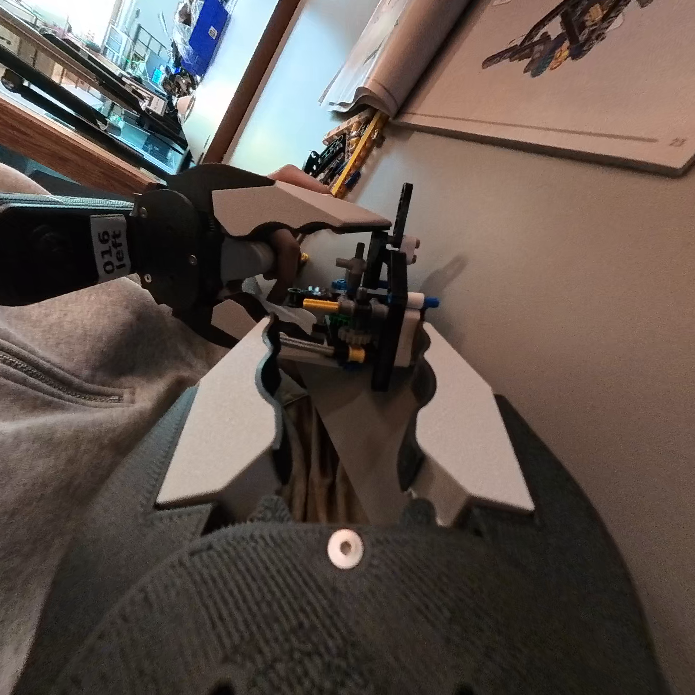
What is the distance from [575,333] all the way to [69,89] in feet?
19.395

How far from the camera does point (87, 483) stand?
169 millimetres

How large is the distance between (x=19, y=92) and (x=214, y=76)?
0.721 m

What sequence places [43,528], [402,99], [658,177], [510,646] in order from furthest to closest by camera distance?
[402,99], [43,528], [658,177], [510,646]

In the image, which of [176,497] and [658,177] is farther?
[658,177]

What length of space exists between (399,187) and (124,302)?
23.2 cm

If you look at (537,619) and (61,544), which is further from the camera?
(61,544)

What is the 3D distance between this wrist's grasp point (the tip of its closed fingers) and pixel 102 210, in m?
0.150

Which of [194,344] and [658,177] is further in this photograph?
[194,344]

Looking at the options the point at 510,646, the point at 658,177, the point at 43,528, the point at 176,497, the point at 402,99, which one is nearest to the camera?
the point at 510,646

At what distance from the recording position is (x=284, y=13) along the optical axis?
59.2 cm

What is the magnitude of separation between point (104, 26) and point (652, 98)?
6.419 metres

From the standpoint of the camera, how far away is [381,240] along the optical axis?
6.10 inches

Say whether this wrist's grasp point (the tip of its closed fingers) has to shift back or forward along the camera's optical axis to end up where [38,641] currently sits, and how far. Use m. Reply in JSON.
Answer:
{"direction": "back", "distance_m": 0.110}

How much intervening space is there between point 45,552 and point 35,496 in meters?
0.029

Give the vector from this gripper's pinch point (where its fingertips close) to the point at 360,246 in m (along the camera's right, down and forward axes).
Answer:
(0.007, -0.040, 0.004)

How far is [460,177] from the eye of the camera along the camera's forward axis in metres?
0.171

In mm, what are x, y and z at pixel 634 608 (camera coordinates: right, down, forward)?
(46, 42, 47)

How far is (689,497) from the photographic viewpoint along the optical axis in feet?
0.270

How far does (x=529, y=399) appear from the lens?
0.381 ft

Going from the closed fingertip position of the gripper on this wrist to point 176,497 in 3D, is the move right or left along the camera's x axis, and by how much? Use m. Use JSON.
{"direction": "left", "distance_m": 0.036}

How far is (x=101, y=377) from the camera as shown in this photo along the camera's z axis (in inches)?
7.94

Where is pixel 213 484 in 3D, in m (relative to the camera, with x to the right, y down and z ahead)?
(-0.029, 0.030, 0.064)

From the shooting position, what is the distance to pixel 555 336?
0.380 feet

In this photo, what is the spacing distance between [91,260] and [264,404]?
0.150 m

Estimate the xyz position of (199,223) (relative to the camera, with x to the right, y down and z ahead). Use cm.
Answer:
(-8.7, -7.3, 17.1)

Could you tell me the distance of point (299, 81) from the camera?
436 mm
